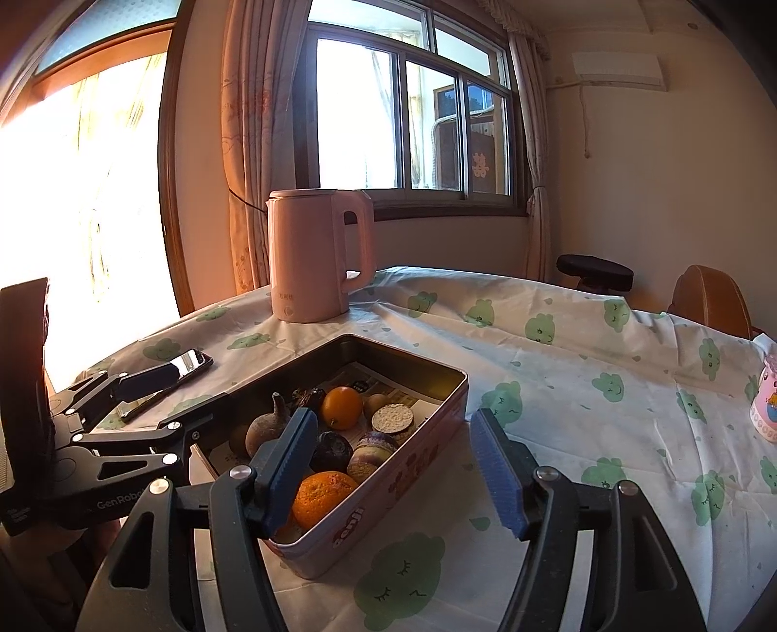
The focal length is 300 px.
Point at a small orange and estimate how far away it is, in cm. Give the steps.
Position in the image: (341, 409)
Opposite edges: (323, 400), (359, 415)
Span in pixels = sqrt((359 - 323)^2 + (415 - 400)^2) = 39 px
True span ≈ 3.3 cm
Depth = focal length * true span / span in pixels = 300 * 3.3 / 39 = 25.4 cm
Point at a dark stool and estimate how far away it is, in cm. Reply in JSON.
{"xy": [600, 275], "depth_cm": 156.9}
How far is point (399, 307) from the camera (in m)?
0.474
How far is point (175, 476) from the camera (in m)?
0.089
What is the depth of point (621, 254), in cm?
178.1
